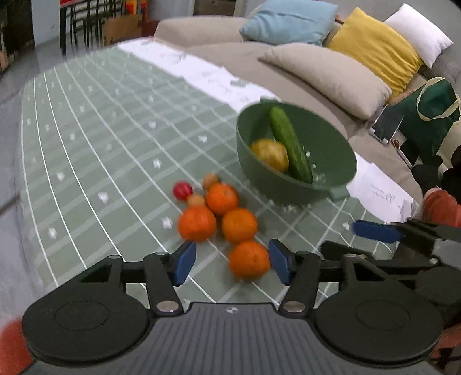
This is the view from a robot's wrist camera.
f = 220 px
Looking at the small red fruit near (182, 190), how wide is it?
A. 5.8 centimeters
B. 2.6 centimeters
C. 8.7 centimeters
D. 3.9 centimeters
B
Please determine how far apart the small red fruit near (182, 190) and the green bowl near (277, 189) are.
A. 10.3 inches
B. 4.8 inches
B
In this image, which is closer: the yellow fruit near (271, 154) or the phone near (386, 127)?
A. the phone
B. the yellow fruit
B
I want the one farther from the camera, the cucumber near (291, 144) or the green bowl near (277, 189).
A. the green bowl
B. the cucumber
B
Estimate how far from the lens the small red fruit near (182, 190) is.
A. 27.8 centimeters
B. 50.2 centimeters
A
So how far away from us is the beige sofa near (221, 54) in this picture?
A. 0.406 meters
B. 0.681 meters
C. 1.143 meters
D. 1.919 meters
B
